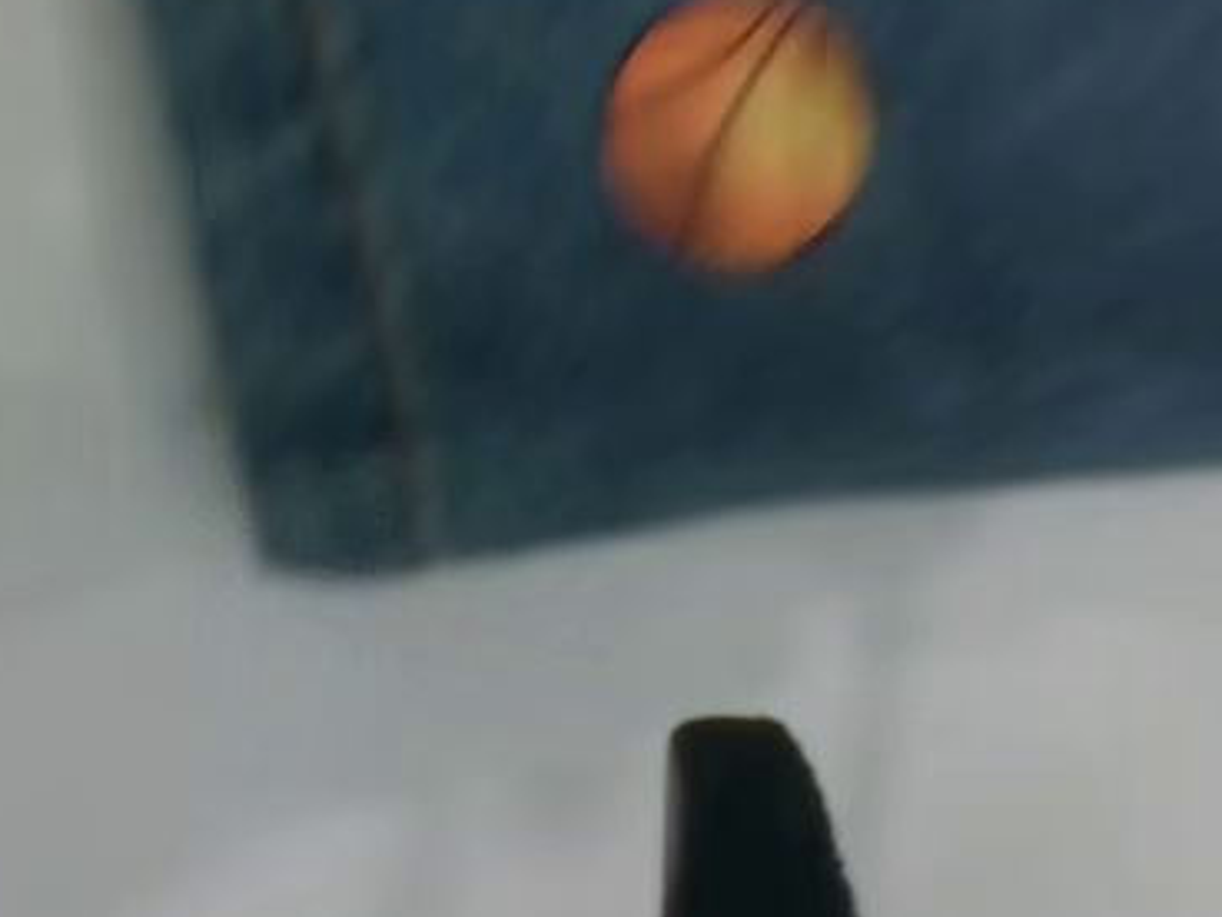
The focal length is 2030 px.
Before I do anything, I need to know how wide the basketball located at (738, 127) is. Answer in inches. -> My estimate is 1 inch.
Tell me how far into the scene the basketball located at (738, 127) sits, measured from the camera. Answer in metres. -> Maybe 0.20 metres.
